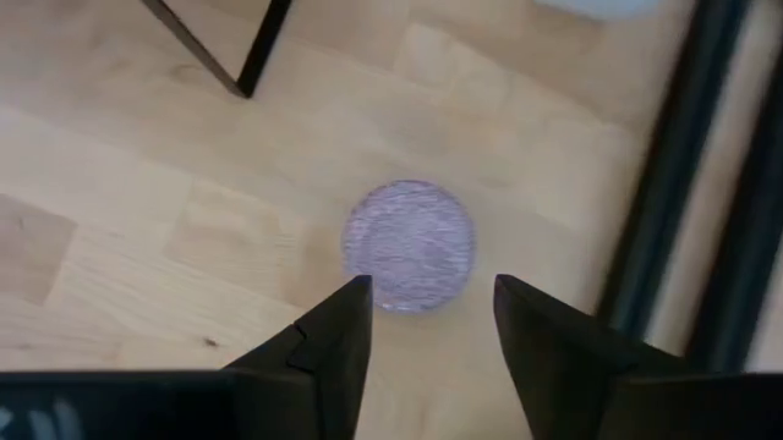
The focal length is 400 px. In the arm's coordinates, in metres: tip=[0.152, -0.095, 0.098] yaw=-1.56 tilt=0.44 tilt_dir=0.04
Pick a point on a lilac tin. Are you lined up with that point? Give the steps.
Lilac tin: pixel (406, 246)
Where the gripper would land: (418, 274)
Error right in the image ≈ -0.006 m
Error up in the image ≈ 0.013 m
Image right, in the arm's axes = (cos(yaw), sin(yaw)) = (cos(-1.56), sin(-1.56)) = (0.011, -1.000)
Image up, in the arm's axes = (-sin(yaw), cos(yaw)) = (1.000, 0.011)
Move = error right × image right + error up × image up = -0.006 × (0.011, -1.000) + 0.013 × (1.000, 0.011) = (0.013, 0.006) m
Goal = tip + move = (0.152, -0.095) + (0.013, 0.006) = (0.165, -0.089) m
Distance to move = √(0.013² + 0.006²) = 0.014 m
Lined up (within 0.02 m)? 0.014 < 0.02, so yes
